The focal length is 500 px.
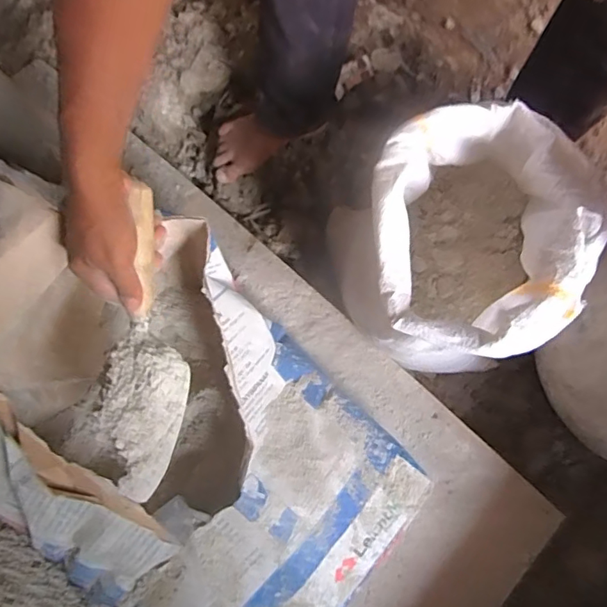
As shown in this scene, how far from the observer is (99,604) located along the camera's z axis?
57.9 cm

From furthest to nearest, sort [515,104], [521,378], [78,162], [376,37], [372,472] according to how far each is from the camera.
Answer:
[376,37], [521,378], [372,472], [515,104], [78,162]

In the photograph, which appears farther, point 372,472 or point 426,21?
point 426,21

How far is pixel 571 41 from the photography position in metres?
0.644

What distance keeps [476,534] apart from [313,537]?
27.2 centimetres

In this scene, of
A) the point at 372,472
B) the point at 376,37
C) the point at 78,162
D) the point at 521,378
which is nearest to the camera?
the point at 78,162

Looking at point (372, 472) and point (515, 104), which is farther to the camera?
point (372, 472)

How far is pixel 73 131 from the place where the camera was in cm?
38.8

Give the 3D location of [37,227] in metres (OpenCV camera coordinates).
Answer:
(-0.253, -0.072, 0.473)

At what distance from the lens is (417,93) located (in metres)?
0.975

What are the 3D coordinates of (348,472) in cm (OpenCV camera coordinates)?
(5.5, 20.5, 60.3)

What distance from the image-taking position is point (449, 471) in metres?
0.728

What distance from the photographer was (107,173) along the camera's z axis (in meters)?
0.416

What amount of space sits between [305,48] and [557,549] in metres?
0.836

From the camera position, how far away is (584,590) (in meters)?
0.724

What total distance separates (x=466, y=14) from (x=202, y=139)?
1.919 ft

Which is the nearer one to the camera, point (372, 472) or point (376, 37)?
point (372, 472)

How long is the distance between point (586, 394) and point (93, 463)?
63.9 centimetres

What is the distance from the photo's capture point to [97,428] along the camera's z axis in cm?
45.2

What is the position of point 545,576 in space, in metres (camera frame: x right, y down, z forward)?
(0.374, 0.422, 0.769)

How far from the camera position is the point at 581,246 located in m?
0.477

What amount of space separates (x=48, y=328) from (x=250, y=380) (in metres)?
0.253

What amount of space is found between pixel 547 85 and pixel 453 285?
1.068 ft
